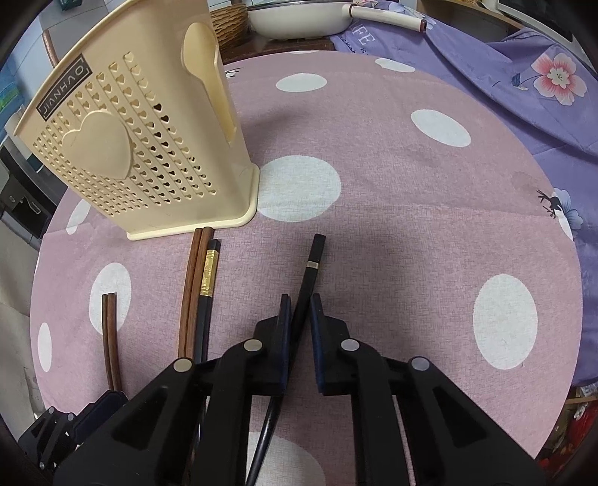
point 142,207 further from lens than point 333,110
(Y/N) N.
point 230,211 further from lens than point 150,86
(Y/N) Y.
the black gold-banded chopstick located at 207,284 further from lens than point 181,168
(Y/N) Y.
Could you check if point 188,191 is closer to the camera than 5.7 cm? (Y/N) N.
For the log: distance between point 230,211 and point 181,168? Around 4.9 cm.
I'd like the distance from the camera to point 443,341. Around 10.7 cm.
